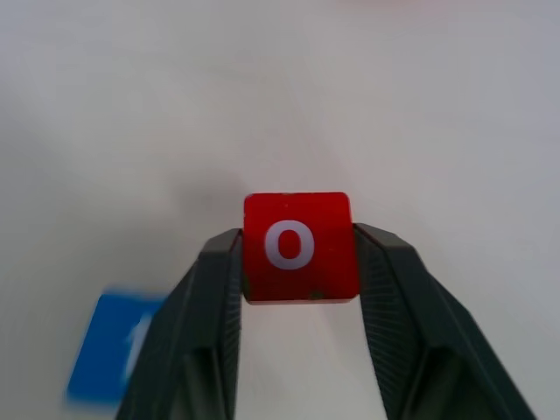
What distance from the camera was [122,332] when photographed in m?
0.103

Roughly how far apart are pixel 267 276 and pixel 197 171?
0.216ft

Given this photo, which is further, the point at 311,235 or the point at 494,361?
the point at 311,235

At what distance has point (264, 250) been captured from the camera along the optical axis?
0.319 ft

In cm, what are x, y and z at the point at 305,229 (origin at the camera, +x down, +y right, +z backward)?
(0.6, 0.9, -9.9)

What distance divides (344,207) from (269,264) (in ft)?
0.089

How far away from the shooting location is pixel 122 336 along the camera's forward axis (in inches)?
4.05

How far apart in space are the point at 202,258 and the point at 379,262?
0.129ft

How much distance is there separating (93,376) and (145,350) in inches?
2.15

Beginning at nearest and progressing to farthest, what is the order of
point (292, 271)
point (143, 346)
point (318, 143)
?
point (143, 346), point (292, 271), point (318, 143)

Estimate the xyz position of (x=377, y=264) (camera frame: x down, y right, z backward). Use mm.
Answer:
(12, 23, -79)

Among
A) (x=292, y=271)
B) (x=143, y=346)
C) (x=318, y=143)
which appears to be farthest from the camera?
(x=318, y=143)

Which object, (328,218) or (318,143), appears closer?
(328,218)

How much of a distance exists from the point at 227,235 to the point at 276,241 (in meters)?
0.014

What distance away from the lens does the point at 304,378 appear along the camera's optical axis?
0.312 feet

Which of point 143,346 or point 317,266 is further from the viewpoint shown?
point 317,266

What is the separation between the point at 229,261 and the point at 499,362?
5.4 cm

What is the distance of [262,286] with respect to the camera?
0.094 metres

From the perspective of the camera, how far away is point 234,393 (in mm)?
72

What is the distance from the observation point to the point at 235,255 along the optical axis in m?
0.085

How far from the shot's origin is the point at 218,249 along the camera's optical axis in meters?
0.080

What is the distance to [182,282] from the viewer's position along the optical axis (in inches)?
2.79

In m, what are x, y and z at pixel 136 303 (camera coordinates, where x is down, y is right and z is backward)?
(0.029, -0.043, -0.106)
